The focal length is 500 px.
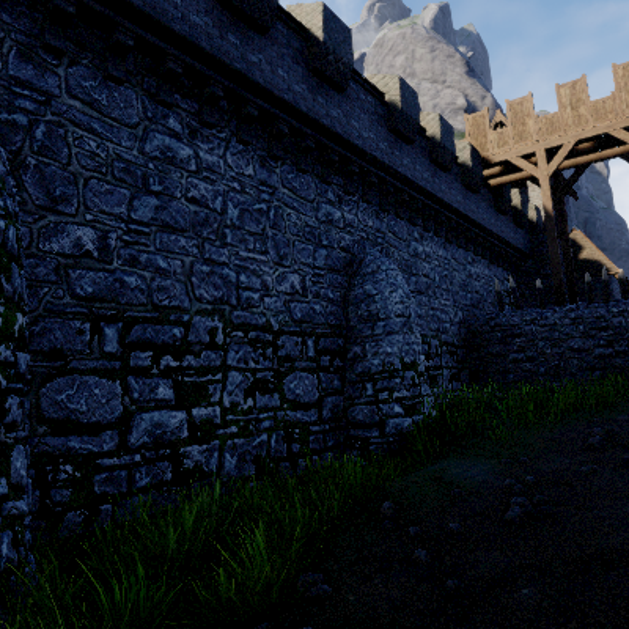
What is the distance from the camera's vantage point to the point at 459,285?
2002 centimetres

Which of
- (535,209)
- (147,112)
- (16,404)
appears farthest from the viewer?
(535,209)

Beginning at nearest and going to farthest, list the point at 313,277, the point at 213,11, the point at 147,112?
the point at 147,112 < the point at 213,11 < the point at 313,277

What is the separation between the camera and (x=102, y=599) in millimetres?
5678

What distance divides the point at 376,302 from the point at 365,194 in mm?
3523

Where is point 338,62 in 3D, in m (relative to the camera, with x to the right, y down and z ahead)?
(0.65, -6.67, 12.73)

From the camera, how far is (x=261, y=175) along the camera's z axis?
1142cm

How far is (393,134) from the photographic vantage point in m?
15.7

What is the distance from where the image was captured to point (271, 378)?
11071mm

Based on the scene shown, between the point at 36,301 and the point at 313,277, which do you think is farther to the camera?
the point at 313,277

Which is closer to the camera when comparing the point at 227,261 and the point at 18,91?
the point at 18,91

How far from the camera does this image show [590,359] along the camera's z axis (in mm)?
16894

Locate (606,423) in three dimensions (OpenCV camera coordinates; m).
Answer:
(6.64, 2.45, 11.17)

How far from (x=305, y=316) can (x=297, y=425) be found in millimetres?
2497

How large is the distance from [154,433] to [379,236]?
9.16 m

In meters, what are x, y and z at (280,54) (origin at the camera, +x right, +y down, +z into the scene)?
(-0.79, -6.21, 11.58)

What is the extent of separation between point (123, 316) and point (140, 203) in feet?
6.61

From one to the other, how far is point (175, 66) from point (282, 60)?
3264 millimetres

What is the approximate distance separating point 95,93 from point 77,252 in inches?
108

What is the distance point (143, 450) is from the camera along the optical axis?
863 cm

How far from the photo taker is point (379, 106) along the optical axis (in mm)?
15211

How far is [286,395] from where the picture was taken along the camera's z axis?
1140 centimetres

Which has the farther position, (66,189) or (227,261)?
(227,261)
